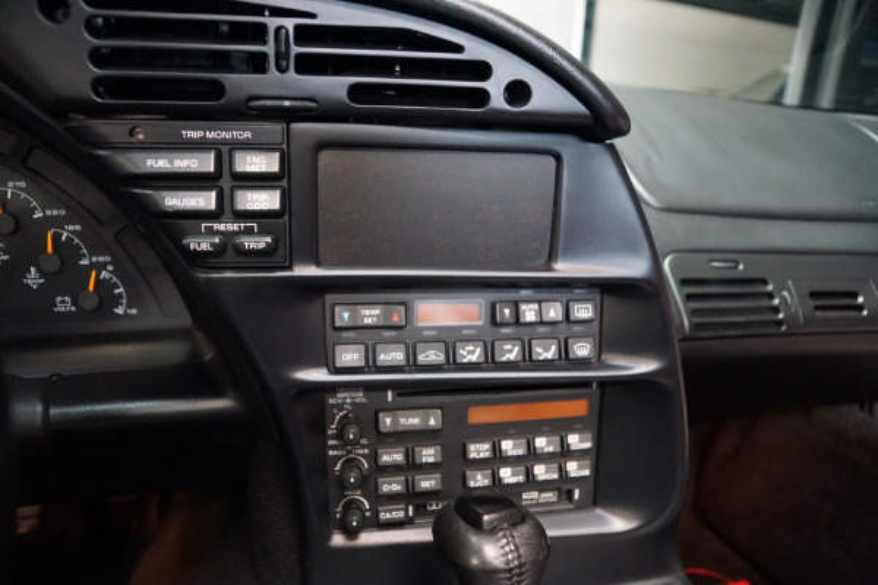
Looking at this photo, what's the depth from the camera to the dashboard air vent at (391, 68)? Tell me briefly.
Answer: 25.6 inches from the camera.
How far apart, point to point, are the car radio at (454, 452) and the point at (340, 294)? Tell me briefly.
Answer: 5.6 inches or so.
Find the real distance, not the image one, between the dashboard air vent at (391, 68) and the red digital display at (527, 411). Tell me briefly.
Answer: approx 10.4 inches
